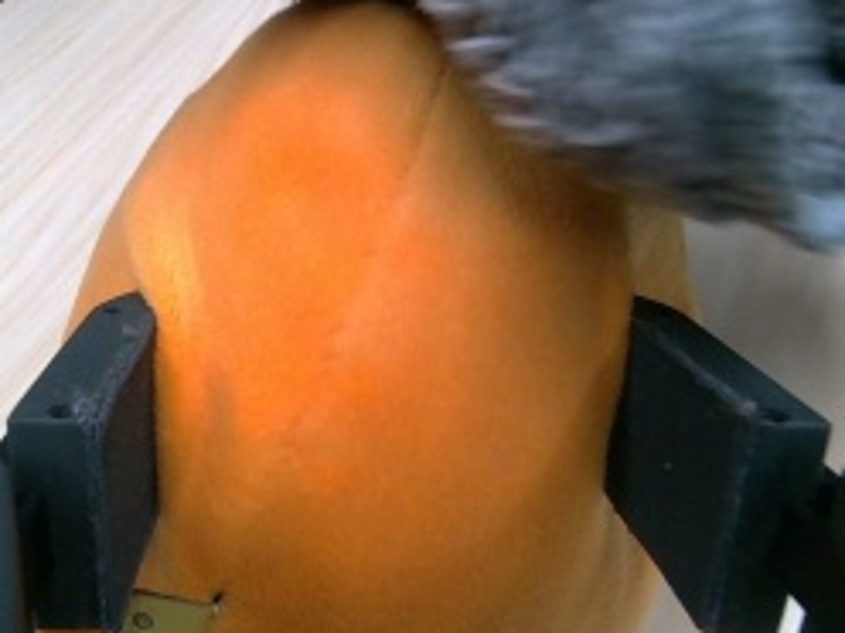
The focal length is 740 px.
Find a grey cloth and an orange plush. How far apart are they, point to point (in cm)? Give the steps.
Grey cloth: pixel (662, 66), depth ≈ 7.5 cm
Orange plush: pixel (376, 263), depth ≈ 7.8 cm
Gap across the image ≈ 3.5 cm
Depth gap = 7.8 - 7.5 = 0.3 cm
Straight-line distance = √(gap across the image² + depth gap²) = √(3.5² + 0.3²) = 3.5 cm
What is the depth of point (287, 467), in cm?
7.7
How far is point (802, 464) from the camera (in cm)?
6.9
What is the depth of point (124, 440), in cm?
7.4
